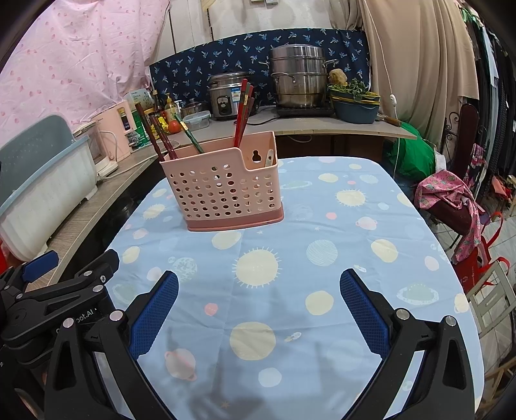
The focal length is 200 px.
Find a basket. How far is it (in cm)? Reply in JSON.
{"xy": [224, 188], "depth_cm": 30.8}
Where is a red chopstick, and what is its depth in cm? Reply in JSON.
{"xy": [244, 82], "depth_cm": 24.7}
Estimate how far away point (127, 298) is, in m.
0.258
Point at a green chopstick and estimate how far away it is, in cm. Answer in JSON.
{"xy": [196, 143], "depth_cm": 31.6}
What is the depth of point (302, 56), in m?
0.654
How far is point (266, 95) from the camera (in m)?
1.127
